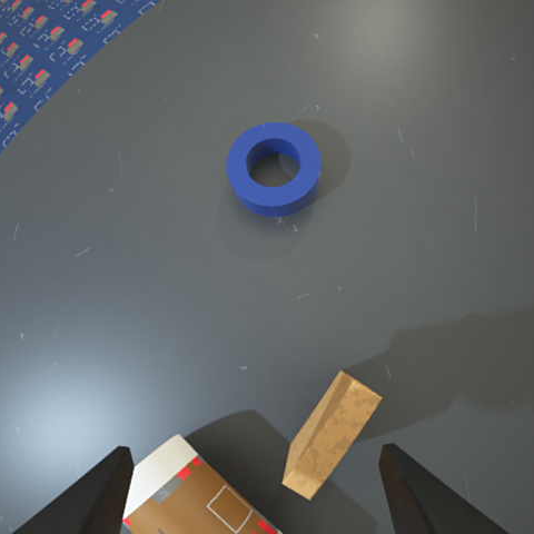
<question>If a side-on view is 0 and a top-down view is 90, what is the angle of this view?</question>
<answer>77 degrees</answer>
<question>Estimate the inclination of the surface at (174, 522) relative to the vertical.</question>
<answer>75 degrees</answer>
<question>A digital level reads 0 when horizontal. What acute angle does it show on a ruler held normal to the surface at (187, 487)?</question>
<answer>40 degrees</answer>
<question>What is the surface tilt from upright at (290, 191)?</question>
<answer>90 degrees</answer>
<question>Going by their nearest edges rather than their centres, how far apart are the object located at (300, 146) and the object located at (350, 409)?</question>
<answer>9 cm</answer>
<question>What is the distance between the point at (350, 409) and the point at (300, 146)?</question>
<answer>15 cm</answer>
